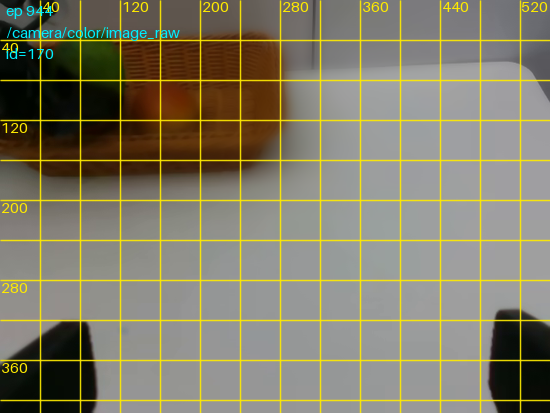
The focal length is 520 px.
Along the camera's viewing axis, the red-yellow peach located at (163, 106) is 51.0cm out.
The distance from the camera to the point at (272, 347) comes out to 39.2cm.
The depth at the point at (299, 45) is 61.5cm.
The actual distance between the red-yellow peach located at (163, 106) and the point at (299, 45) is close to 19.8cm.
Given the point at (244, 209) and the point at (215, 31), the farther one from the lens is the point at (215, 31).
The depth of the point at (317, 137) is 55.7cm.
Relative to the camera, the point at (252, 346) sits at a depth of 39.3cm.
